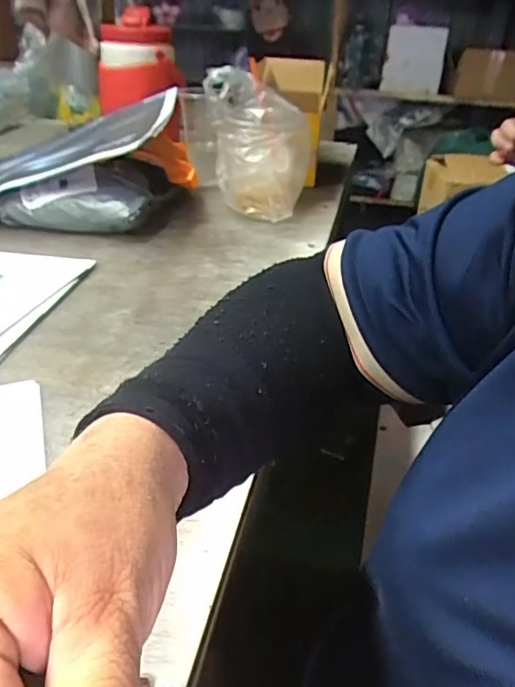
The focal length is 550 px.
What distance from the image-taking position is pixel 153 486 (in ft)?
0.56

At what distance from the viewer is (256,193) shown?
2.594 ft

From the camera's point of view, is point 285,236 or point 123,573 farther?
point 285,236

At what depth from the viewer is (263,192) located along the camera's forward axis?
799mm

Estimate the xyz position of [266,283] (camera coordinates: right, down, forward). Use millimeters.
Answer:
(5, -35, 312)

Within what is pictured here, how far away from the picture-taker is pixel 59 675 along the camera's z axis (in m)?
0.13

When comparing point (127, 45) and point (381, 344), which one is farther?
point (127, 45)

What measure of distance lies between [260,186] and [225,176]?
0.05 meters

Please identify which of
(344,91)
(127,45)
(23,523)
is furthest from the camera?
(344,91)

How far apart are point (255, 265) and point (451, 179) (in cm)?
55.6

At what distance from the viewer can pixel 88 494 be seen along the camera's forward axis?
0.506ft

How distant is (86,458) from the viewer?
17.3cm

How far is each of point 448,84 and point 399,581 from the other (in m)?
2.82

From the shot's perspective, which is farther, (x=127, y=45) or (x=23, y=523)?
(x=127, y=45)

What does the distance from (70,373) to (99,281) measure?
0.18 metres

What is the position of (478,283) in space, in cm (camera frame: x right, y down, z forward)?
(10.2, -2.8, 25.3)

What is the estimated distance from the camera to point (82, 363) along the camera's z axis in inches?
18.87

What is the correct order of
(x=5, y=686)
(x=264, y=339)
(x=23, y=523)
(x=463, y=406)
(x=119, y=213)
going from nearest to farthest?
(x=5, y=686), (x=23, y=523), (x=463, y=406), (x=264, y=339), (x=119, y=213)

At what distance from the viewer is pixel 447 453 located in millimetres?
235

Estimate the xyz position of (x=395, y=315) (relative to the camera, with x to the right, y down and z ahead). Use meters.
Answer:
(0.073, -0.015, 0.291)

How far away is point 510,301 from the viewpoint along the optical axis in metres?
0.24

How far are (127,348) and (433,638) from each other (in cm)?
35.8
